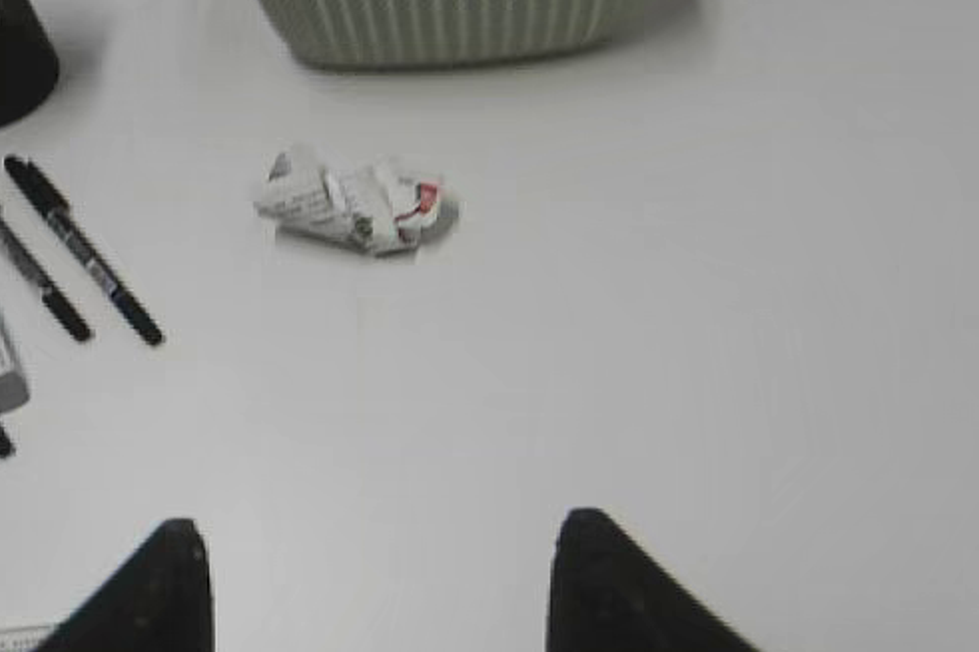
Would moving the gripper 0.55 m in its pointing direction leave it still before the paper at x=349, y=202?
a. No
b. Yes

a

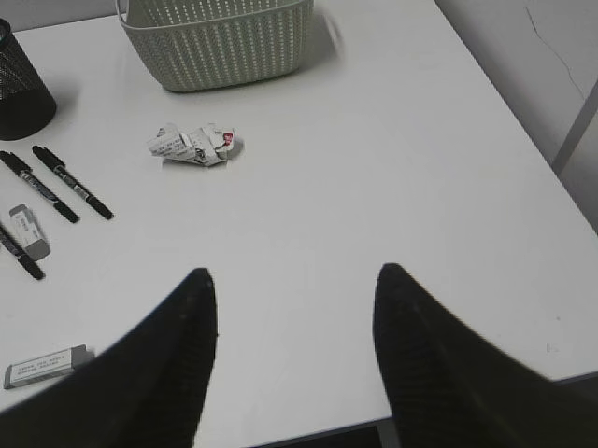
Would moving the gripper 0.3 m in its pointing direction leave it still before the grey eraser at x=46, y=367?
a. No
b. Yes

a

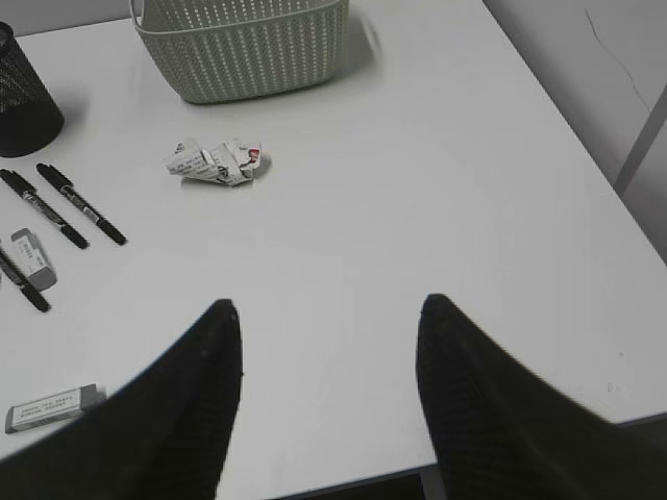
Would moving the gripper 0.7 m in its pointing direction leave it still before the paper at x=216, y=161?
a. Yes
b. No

b

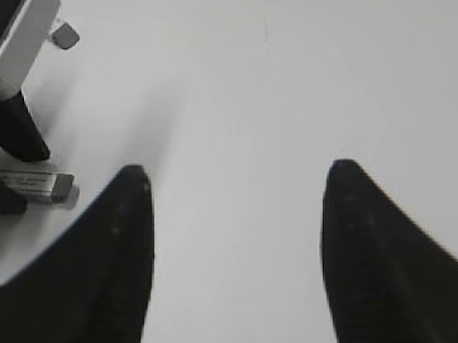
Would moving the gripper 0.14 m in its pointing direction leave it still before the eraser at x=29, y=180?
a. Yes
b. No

a

